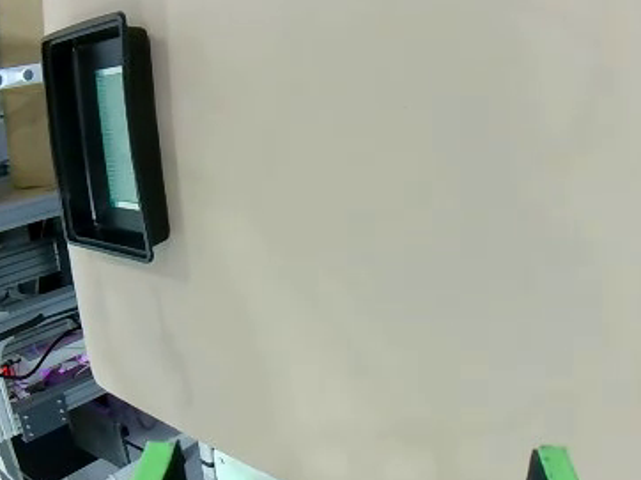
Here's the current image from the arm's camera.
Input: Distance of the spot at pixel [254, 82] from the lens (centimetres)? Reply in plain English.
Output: Measured from the camera, the spot at pixel [254, 82] is 40 centimetres away.
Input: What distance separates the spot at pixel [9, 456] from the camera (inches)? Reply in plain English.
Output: Seen from the camera, the spot at pixel [9, 456] lies at a depth of 87 inches.
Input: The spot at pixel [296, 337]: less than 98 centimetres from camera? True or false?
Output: True.
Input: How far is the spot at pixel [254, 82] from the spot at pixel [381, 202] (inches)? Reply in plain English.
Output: From the spot at pixel [254, 82] to the spot at pixel [381, 202] it is 5 inches.
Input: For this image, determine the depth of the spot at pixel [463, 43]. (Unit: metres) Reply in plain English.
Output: From the lens, the spot at pixel [463, 43] is about 0.30 metres away.
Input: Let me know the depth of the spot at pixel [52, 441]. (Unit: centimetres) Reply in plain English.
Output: Seen from the camera, the spot at pixel [52, 441] lies at a depth of 235 centimetres.
